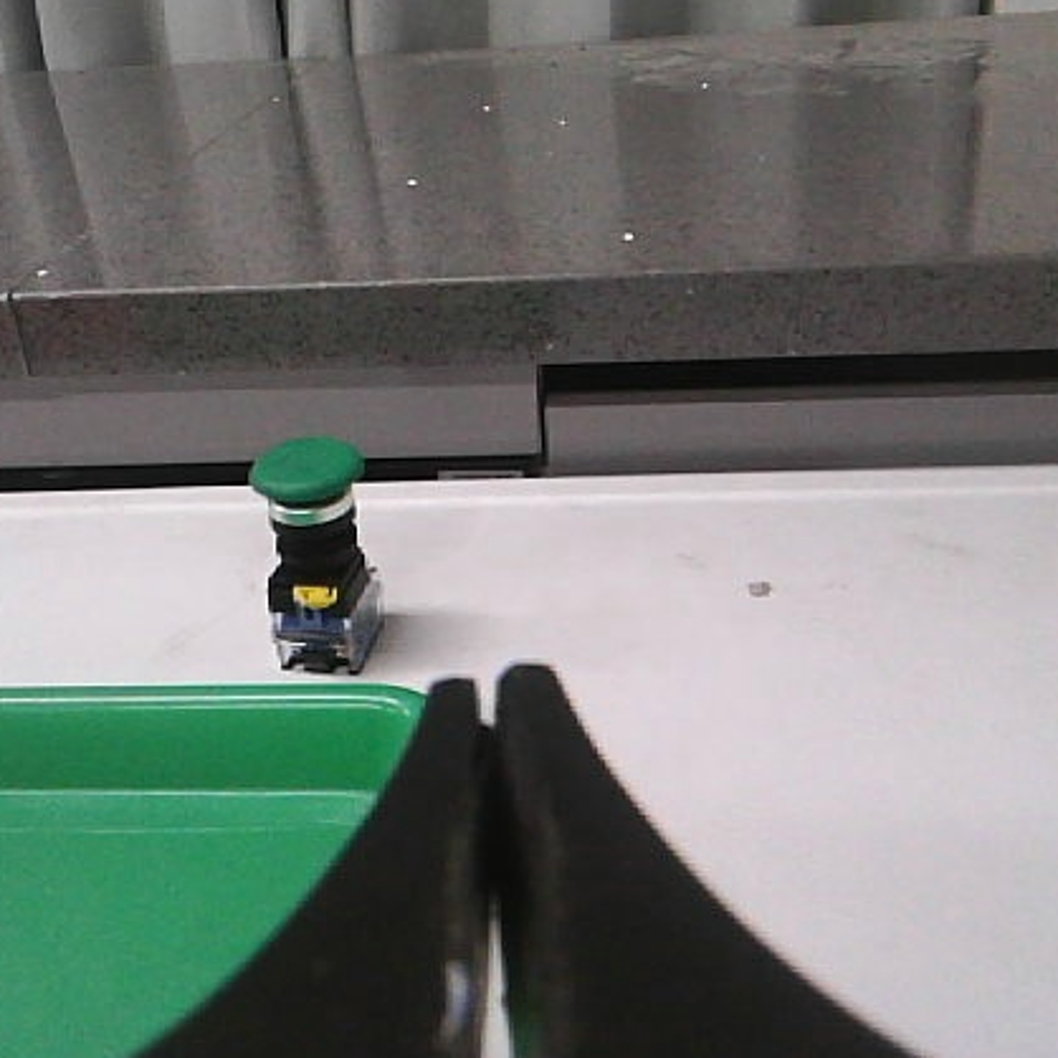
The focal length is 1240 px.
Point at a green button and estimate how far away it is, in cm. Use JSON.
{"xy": [304, 469], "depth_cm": 41.9}
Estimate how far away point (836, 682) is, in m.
0.417
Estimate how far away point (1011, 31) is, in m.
0.922
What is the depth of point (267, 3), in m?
1.022
